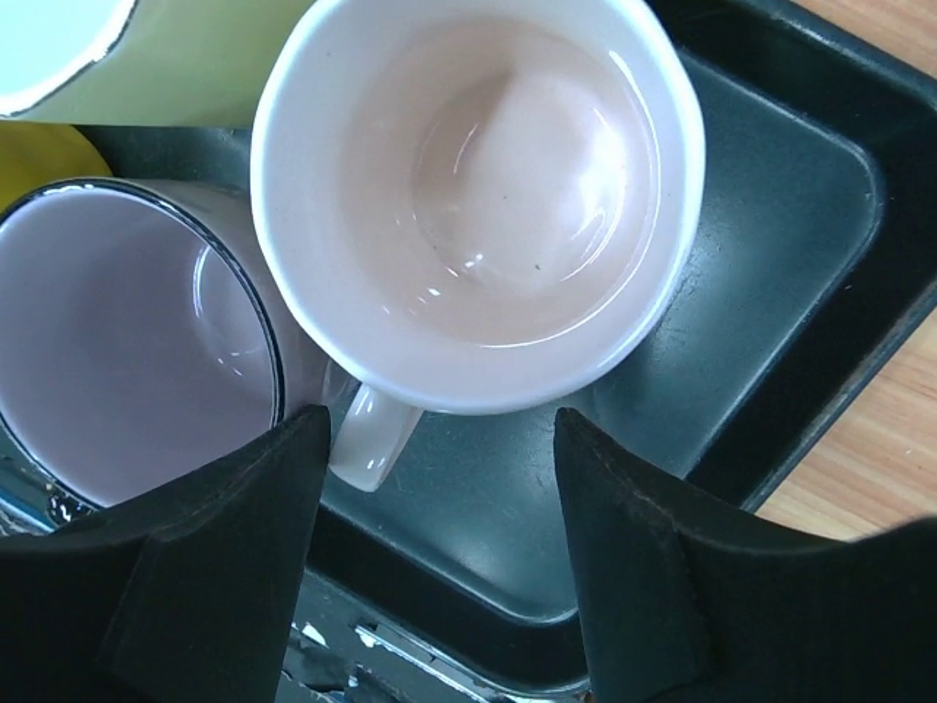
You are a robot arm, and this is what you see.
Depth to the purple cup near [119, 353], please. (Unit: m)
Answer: 0.171 m.
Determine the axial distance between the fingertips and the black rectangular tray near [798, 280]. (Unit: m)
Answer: 0.051 m.
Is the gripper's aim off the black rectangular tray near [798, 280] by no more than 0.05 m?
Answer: No.
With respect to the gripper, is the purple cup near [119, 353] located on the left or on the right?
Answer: Left.
